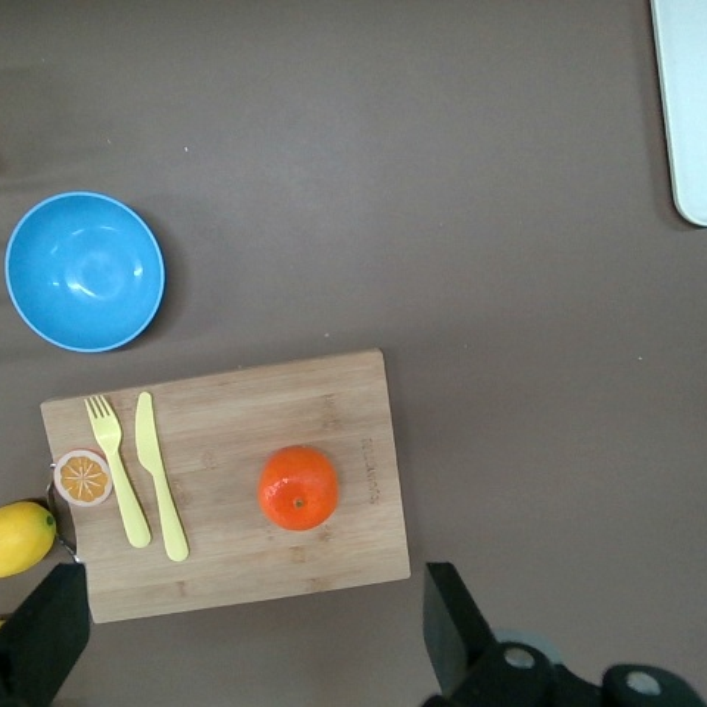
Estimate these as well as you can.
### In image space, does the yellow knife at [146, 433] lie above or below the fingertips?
In the image, the yellow knife at [146, 433] is above the fingertips.

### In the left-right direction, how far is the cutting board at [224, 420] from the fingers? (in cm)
Something like 5.6cm left.

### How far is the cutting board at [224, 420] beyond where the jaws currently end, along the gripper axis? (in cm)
Looks like 38.1cm.

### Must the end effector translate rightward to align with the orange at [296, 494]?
yes

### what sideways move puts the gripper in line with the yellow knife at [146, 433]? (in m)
Close to 0.130m left.

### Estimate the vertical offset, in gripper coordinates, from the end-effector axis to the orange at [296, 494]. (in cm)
You'd move 8.4cm down.

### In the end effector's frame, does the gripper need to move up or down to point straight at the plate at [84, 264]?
Go up.

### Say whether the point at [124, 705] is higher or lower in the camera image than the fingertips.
The point at [124, 705] is lower in the camera image.

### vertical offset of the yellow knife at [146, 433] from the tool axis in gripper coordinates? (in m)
Move 0.041m down.

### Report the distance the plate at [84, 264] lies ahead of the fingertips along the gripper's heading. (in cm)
The plate at [84, 264] is 36.2cm ahead.

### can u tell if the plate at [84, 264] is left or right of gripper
For the plate at [84, 264], it's left.

